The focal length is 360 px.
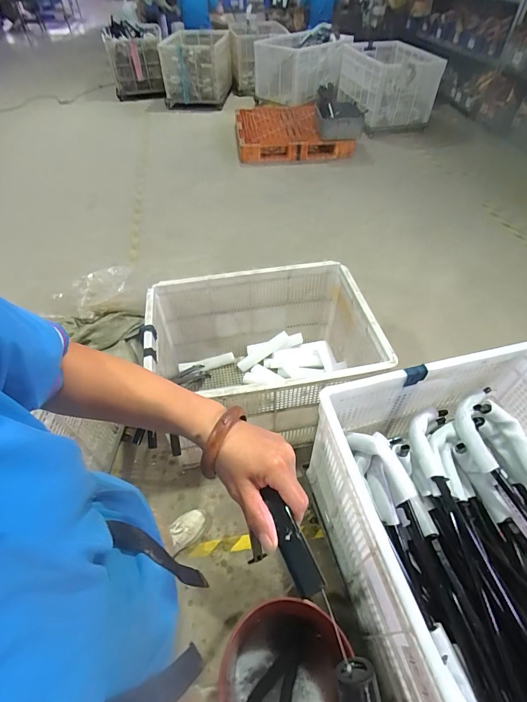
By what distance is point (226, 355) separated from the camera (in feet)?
5.88

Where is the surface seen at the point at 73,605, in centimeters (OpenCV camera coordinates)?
(-12.8, 17.2, 24.1)

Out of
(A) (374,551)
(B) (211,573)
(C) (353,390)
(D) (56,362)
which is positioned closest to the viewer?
(D) (56,362)

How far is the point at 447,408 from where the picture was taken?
47.66 inches

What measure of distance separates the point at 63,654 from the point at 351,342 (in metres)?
1.38

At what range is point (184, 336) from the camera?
1711 millimetres

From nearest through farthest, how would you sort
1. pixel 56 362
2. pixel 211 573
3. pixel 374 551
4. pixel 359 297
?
1. pixel 56 362
2. pixel 374 551
3. pixel 211 573
4. pixel 359 297

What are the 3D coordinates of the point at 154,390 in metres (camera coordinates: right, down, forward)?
(-0.114, 0.042, 0.373)

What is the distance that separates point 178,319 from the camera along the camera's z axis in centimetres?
165.6

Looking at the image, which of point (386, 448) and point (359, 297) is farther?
point (359, 297)

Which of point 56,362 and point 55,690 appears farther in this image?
point 56,362

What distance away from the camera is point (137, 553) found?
15.82 inches

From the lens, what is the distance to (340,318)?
1.53m

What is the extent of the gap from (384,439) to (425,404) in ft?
0.69

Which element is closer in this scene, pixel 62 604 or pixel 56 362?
pixel 62 604

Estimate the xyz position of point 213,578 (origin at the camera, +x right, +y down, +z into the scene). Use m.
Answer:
(-0.170, 0.775, 1.216)

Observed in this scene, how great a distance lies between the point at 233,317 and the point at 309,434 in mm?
628

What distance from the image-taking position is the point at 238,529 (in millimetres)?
1300

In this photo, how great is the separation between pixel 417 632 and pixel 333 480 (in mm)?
397

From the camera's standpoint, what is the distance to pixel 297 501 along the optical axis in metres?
0.33

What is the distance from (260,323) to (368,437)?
2.653 feet

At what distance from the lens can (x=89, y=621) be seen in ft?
0.84

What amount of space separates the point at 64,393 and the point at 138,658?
0.899 feet
